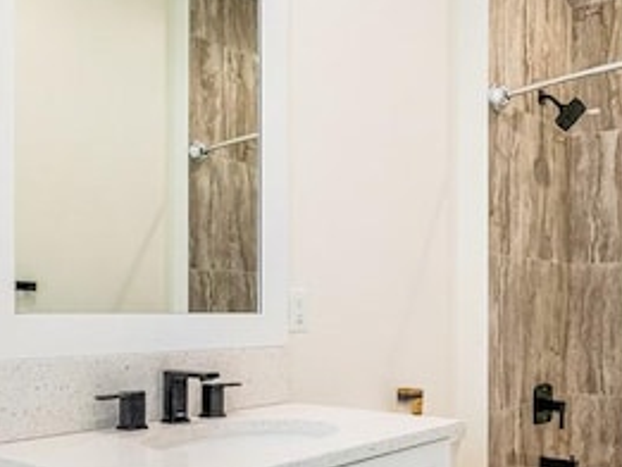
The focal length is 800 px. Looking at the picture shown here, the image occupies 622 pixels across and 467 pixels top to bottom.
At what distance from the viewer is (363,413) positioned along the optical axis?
191cm

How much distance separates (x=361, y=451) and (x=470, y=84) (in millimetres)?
1683

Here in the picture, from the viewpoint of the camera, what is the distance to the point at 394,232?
98.9 inches

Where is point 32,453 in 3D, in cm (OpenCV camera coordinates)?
(-49, 39, 140)

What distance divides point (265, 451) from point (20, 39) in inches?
36.5

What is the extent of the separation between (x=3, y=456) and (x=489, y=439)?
1768mm

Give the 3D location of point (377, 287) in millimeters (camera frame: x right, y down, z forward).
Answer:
(203, 166, 2419)

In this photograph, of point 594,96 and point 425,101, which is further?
point 594,96

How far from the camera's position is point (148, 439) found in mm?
1562

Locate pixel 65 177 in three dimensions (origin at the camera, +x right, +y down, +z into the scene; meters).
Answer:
(-0.51, -0.11, 1.71)

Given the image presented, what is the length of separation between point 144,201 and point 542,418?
1.88m

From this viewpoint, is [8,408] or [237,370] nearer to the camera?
[8,408]

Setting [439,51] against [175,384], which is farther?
[439,51]

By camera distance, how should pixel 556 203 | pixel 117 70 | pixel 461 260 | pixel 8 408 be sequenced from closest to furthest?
1. pixel 8 408
2. pixel 117 70
3. pixel 461 260
4. pixel 556 203

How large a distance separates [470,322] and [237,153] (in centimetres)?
112

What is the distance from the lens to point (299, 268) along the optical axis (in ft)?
7.05

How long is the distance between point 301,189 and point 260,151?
6.7 inches

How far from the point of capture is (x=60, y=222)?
1687 millimetres

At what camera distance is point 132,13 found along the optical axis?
1.90 metres

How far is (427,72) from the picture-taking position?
272 cm

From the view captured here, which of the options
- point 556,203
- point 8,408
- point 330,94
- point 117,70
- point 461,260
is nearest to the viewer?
point 8,408

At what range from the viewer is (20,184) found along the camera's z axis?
63.3 inches

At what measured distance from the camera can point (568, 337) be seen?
3377mm
